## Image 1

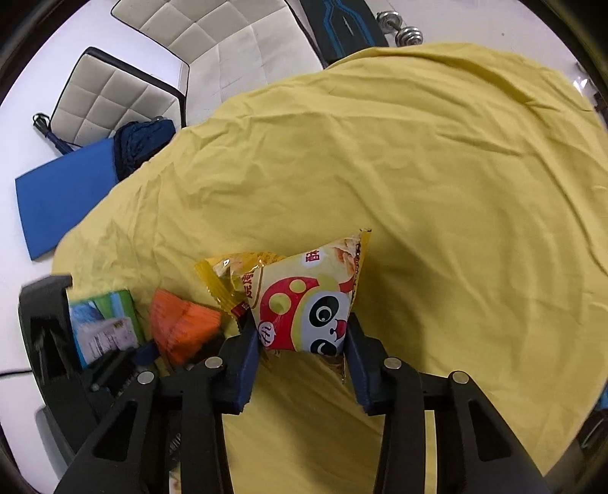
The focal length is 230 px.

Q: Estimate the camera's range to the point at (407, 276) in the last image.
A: 11.7cm.
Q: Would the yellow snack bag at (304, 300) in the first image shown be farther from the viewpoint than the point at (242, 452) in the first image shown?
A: No.
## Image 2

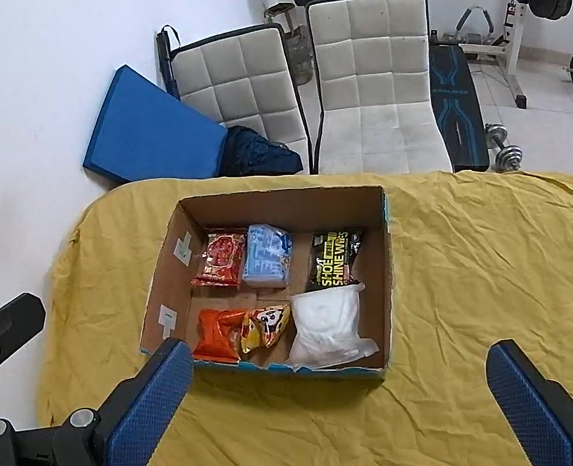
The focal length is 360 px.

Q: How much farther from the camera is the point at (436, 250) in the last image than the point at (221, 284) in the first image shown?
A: 40.9cm.
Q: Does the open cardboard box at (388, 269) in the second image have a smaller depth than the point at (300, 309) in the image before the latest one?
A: No.
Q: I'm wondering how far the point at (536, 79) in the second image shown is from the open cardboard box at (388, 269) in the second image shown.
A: 220.9cm.
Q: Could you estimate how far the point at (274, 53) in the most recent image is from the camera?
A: 95.3cm.
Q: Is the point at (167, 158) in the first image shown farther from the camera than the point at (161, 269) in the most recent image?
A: No.
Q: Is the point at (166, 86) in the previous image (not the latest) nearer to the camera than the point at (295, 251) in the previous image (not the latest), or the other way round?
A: The point at (295, 251) in the previous image (not the latest).
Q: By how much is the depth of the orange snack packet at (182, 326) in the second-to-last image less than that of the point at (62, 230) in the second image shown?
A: 52.9cm.
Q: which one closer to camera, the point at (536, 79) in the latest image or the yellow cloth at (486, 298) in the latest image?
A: The yellow cloth at (486, 298) in the latest image.
